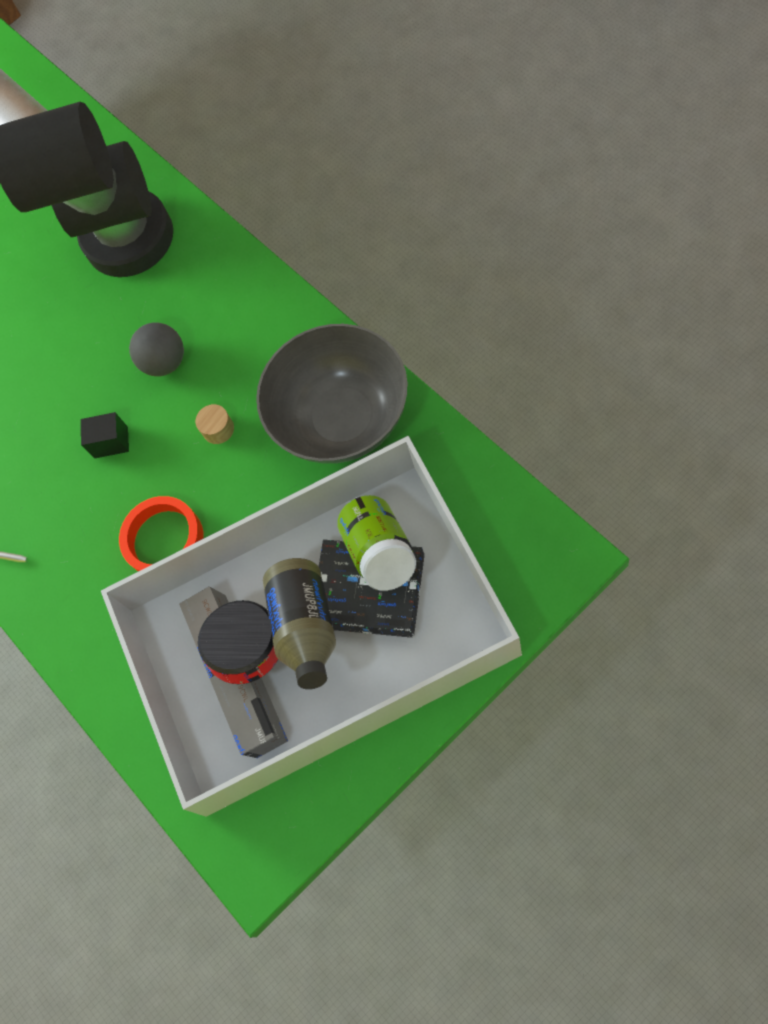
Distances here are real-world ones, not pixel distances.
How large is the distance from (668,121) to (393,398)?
128.0 cm

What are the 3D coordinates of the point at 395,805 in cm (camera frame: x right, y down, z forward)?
(1.9, 49.0, 176.7)

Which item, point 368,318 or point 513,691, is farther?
point 368,318

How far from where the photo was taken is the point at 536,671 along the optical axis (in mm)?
1812

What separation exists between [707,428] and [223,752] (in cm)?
116.0

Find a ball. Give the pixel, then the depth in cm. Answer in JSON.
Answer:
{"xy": [156, 349], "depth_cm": 128.9}

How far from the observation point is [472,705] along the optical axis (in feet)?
3.714

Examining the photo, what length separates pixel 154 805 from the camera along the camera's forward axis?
45.13 inches

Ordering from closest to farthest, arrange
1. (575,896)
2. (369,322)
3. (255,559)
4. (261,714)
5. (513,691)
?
1. (261,714)
2. (255,559)
3. (575,896)
4. (513,691)
5. (369,322)

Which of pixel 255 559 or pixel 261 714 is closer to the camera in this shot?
pixel 261 714

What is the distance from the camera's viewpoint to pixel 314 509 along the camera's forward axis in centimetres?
121.8

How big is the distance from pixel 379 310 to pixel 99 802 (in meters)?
1.070

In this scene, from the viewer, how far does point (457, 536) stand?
1.132 m

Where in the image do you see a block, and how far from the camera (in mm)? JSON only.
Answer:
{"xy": [104, 435], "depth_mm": 1279}

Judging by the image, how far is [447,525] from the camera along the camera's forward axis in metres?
1.188

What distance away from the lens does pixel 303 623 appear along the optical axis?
104.9 centimetres

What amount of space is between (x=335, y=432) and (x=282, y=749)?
378mm

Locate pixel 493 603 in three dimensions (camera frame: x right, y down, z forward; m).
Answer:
(0.114, 0.096, 1.106)

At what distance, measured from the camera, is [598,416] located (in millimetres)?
1966
